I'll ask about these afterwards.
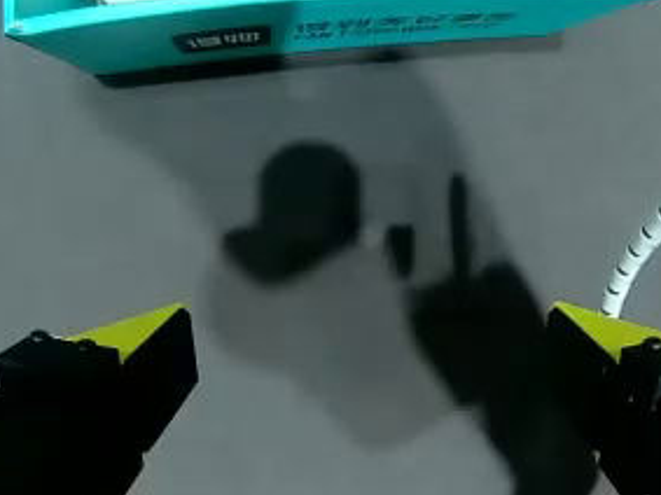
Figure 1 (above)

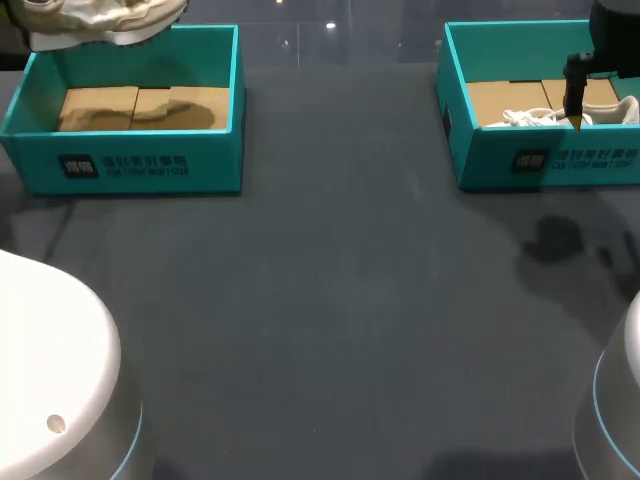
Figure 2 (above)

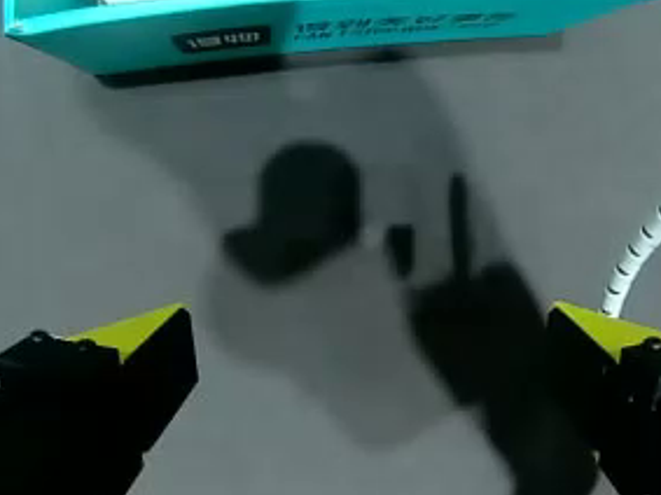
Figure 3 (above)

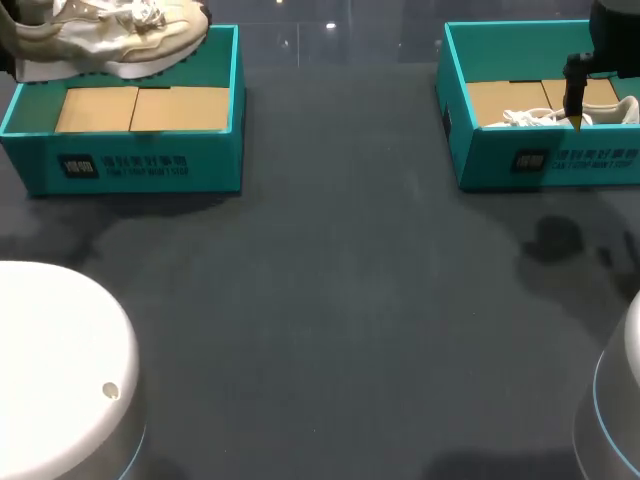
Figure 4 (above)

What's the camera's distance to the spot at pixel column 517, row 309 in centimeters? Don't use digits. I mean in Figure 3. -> Forty centimetres
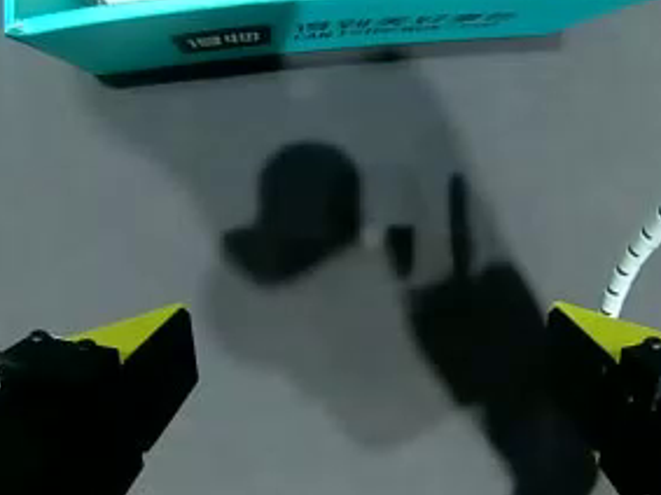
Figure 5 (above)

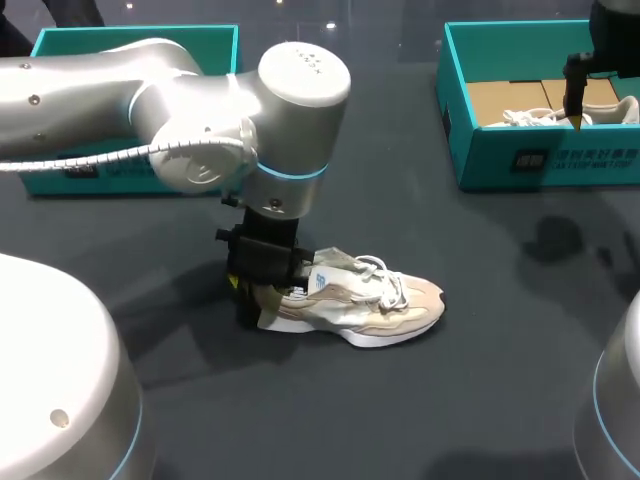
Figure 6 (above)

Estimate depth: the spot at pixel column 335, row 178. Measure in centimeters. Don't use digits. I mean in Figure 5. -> Thirty-six centimetres
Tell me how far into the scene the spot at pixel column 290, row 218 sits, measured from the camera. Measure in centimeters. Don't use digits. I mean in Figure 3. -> Thirty-six centimetres
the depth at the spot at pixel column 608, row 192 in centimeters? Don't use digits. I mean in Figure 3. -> Thirty-nine centimetres
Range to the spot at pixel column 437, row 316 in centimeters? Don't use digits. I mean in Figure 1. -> Thirty-nine centimetres
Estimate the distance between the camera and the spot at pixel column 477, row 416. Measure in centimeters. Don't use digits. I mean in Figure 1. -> Forty-one centimetres
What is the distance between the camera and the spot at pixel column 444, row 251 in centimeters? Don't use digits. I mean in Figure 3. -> Thirty-eight centimetres
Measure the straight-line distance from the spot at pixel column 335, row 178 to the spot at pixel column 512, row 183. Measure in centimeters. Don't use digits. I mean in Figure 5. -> Fourteen centimetres
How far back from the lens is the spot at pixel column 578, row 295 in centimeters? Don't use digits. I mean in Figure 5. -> Forty-one centimetres
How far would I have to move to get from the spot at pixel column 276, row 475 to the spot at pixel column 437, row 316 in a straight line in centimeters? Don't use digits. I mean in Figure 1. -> Twenty centimetres
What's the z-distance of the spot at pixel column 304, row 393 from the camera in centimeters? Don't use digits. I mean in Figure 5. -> Thirty-nine centimetres
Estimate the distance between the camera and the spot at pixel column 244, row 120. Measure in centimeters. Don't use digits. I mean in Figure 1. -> Thirty-four centimetres
